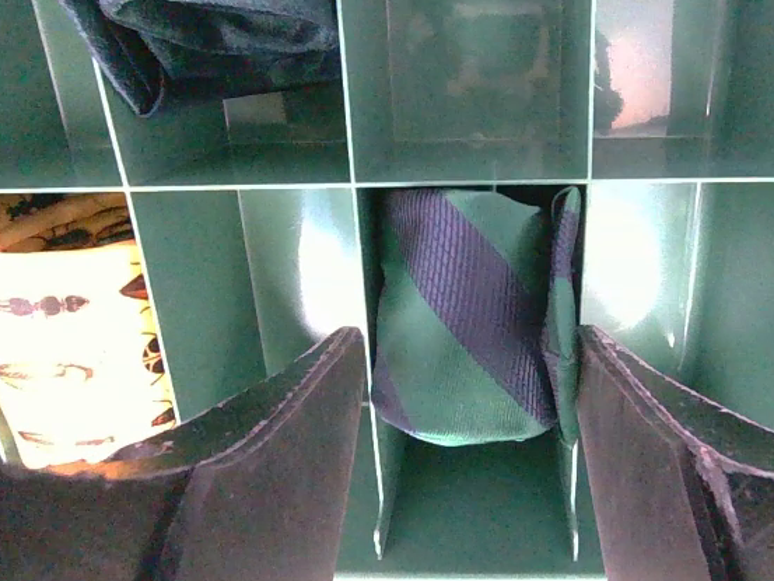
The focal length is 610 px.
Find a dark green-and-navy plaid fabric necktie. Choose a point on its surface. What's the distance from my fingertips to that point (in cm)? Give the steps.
Where the fingertips would meet: at (467, 336), depth ≈ 15.0 cm
Dark green-and-navy plaid fabric necktie: at (475, 343), depth ≈ 15.1 cm
Forward = object depth - fingertip depth = 15.1 - 15.0 = 0.1 cm
Right of the fingertips ≈ 0.2 cm
Down from the fingertips ≈ 0.2 cm
Distance = √(forward² + right² + down²) = √(0.1² + 0.2² + 0.2²) = 0.3 cm
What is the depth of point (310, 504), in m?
0.099
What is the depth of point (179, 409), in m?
0.180
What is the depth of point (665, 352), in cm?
24.1
